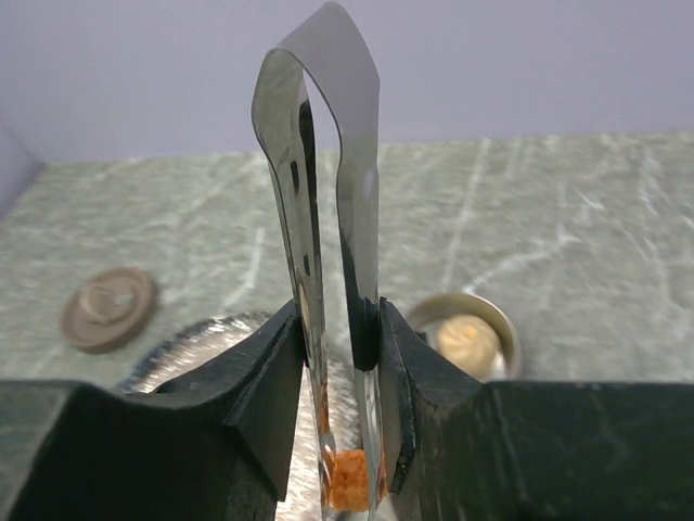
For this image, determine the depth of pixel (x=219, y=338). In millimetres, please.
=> 476 mm
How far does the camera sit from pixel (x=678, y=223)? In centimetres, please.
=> 49.2 cm
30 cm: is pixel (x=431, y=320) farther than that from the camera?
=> yes
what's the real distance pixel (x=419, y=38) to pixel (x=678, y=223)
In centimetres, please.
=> 38.4 cm
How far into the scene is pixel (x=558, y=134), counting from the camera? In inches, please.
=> 24.2 in
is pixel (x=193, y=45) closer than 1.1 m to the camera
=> yes
